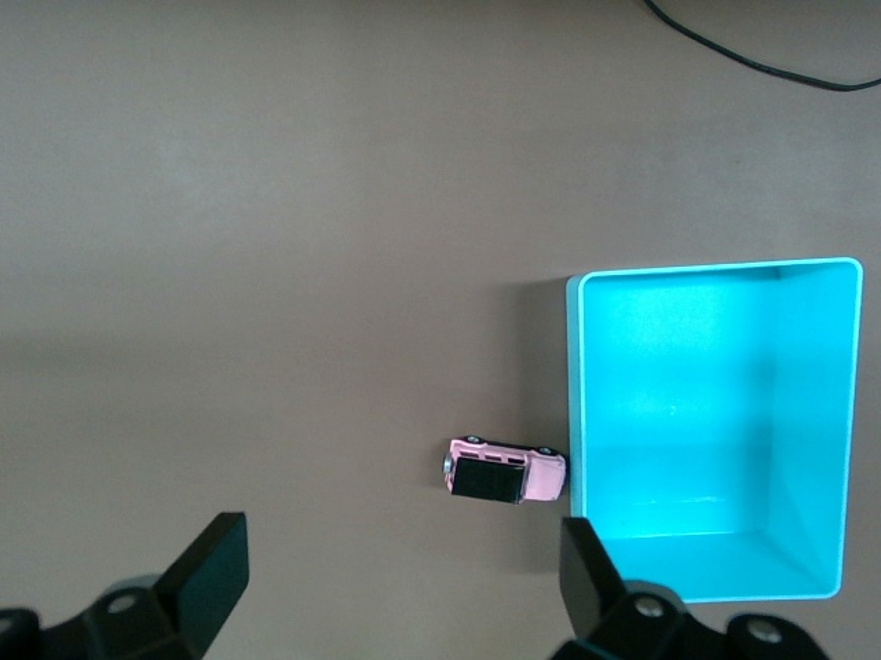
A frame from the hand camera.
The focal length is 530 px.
- Distance of the jeep from the lens? (in meters)
- Approximately 0.544 metres
- Do you know how wide the jeep is? (in meters)
- Approximately 0.060 metres
- Please estimate the real-world length of the jeep, taking its longest visible dimension. (in meters)
- Approximately 0.131 metres
